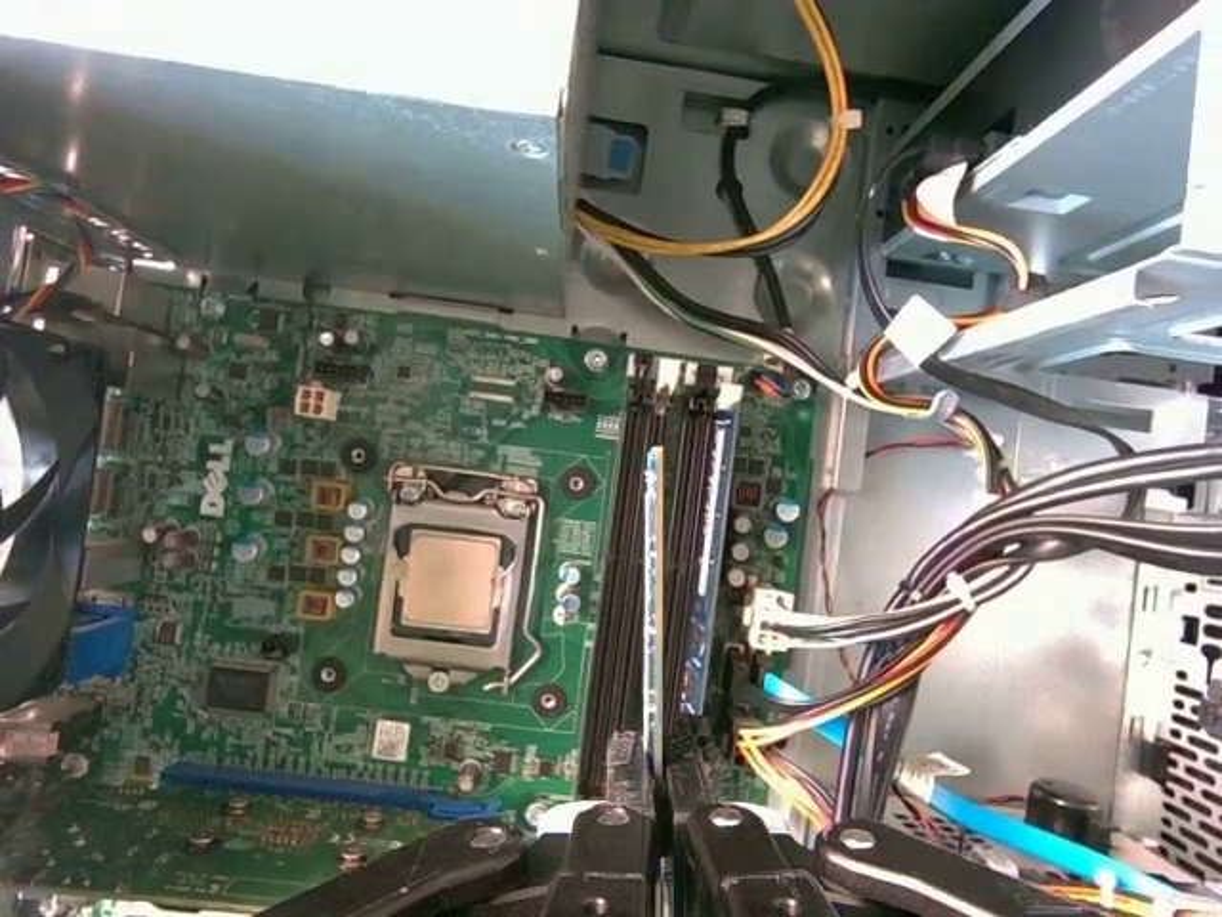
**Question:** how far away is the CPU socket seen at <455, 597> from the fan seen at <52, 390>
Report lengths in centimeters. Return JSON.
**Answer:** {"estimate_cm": 12.7}

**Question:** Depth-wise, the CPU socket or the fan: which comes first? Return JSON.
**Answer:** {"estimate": "fan"}

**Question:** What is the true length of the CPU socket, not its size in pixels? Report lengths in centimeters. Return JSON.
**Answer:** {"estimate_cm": 7.1}

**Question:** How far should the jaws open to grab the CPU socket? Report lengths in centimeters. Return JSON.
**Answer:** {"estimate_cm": 5.0}

